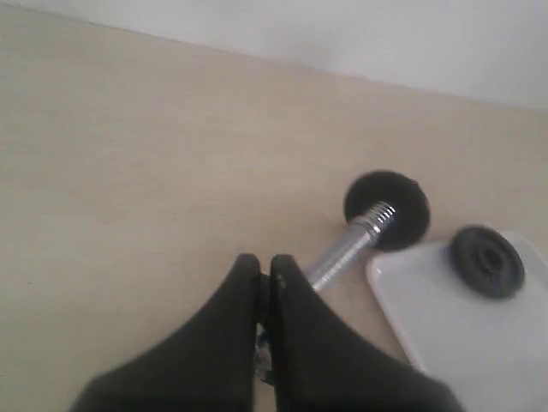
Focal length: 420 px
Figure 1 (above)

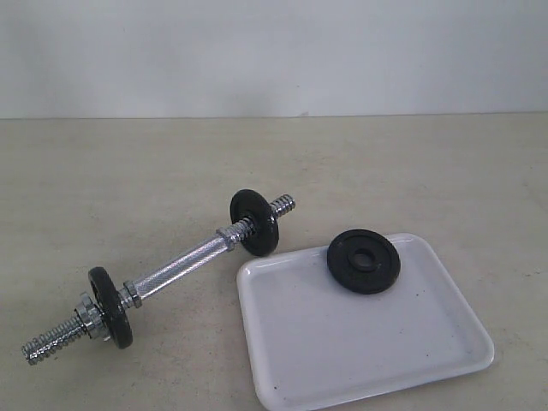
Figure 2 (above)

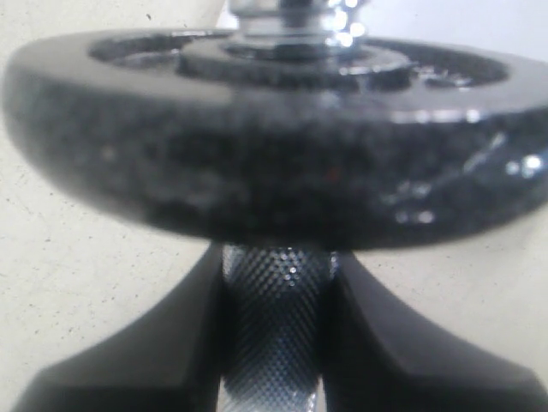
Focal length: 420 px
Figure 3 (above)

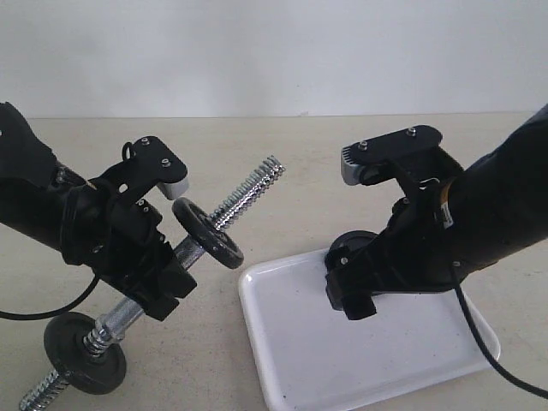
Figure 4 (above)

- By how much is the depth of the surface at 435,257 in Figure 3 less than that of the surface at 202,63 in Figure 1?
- 14.6 inches.
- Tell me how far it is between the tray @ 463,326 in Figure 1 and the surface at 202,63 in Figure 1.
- 17.5 inches.
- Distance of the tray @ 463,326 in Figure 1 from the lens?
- 16.2 inches.
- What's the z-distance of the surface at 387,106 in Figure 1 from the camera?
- 25.2 inches.
